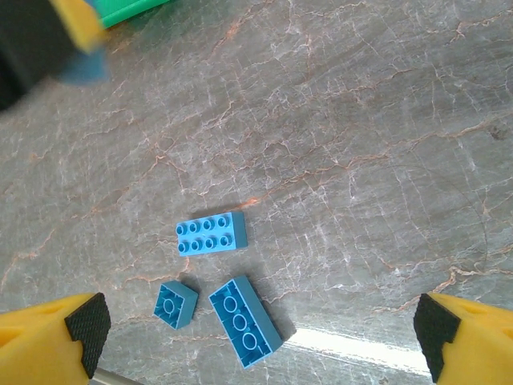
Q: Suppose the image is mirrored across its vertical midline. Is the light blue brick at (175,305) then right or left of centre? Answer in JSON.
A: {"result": "right"}
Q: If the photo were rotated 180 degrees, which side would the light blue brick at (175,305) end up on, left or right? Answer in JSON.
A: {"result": "right"}
